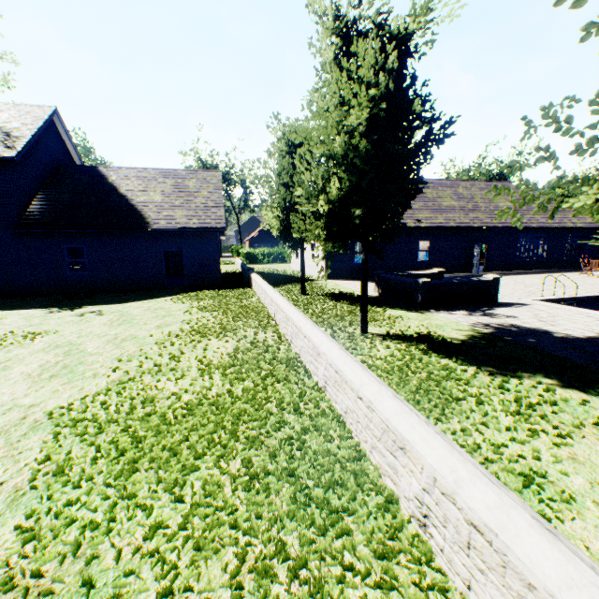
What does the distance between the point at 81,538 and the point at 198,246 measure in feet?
55.2

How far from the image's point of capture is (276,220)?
43.8 feet

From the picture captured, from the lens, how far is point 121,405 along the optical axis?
4.68 meters

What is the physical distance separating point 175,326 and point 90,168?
17540 millimetres

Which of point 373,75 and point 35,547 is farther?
point 373,75

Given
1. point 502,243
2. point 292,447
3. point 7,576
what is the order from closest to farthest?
point 7,576 → point 292,447 → point 502,243

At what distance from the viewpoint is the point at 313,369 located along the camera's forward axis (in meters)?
5.54

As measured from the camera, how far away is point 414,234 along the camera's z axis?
21.4 m

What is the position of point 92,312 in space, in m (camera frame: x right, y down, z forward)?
(-7.99, 0.49, 11.54)

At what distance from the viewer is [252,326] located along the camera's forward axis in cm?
901

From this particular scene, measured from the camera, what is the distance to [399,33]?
6172 millimetres

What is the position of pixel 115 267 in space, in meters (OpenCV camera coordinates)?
(-10.52, -1.85, 17.12)

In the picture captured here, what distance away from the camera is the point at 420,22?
226 inches

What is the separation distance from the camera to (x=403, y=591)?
214cm

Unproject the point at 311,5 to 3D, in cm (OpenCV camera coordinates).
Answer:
(27, -687, 699)

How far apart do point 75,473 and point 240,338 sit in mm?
4896

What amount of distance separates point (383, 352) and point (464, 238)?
19717 mm

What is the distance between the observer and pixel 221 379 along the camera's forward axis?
18.1ft

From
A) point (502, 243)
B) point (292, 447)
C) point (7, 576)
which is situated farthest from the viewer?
point (502, 243)

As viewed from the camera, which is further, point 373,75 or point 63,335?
point 63,335

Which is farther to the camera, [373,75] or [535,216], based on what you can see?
[535,216]

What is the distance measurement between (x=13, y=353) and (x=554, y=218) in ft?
112

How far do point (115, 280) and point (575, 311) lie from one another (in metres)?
21.3
